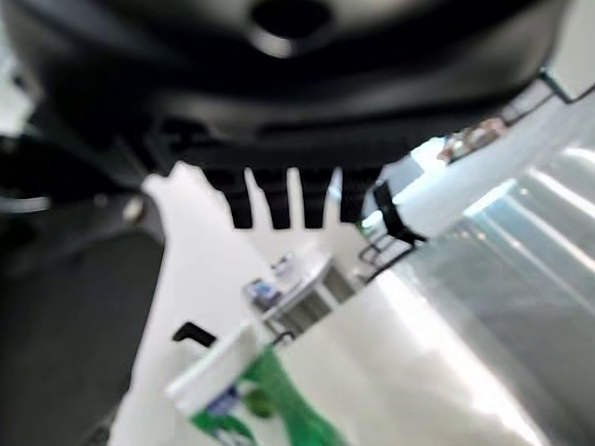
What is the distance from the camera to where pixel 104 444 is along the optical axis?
0.308 ft

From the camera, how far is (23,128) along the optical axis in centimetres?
6.5

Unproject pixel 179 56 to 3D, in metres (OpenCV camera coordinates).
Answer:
(-0.018, -0.025, 0.049)

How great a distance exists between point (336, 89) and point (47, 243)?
61 millimetres

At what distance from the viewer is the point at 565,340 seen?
15.6 cm

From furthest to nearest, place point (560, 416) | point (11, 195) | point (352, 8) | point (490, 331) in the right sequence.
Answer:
1. point (490, 331)
2. point (560, 416)
3. point (11, 195)
4. point (352, 8)

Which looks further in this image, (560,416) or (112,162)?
(560,416)

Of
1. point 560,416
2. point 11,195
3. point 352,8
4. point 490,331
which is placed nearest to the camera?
point 352,8

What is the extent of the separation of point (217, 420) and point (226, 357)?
0.029m

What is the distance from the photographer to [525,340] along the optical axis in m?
0.169

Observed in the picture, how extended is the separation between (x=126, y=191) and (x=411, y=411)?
0.189 metres

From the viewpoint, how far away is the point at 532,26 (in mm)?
44

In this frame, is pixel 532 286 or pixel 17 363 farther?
pixel 532 286

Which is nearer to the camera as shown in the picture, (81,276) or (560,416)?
(81,276)

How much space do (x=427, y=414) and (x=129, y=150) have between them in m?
0.193

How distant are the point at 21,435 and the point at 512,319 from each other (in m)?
0.227

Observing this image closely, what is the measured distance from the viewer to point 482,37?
4.5 centimetres

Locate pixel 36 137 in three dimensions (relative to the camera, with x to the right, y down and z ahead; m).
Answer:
(-0.054, -0.017, 0.066)

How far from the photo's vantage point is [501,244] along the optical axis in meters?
0.244

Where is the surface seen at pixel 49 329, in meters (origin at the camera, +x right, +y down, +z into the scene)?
(-0.052, 0.022, 0.065)

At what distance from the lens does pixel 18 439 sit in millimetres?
67

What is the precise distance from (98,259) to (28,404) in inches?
1.36

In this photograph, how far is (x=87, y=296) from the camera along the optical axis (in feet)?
0.229
